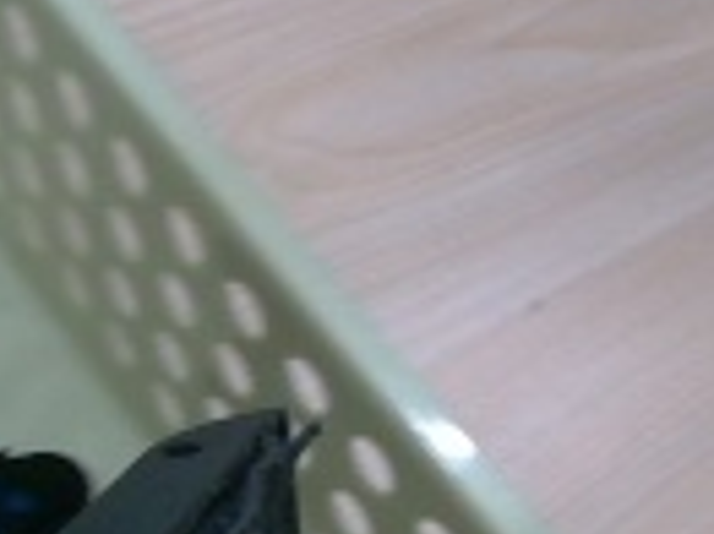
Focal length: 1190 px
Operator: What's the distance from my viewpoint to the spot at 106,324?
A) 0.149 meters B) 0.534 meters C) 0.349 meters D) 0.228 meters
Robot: D)
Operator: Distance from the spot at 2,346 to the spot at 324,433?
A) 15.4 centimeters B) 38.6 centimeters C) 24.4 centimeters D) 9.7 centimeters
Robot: D)
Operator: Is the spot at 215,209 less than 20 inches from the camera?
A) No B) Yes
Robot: B)
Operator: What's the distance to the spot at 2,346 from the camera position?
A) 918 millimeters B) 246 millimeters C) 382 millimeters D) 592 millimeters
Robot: B)
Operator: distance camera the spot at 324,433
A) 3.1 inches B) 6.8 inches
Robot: B)
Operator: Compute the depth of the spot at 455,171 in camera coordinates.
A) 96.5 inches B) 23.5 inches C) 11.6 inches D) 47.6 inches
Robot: C)
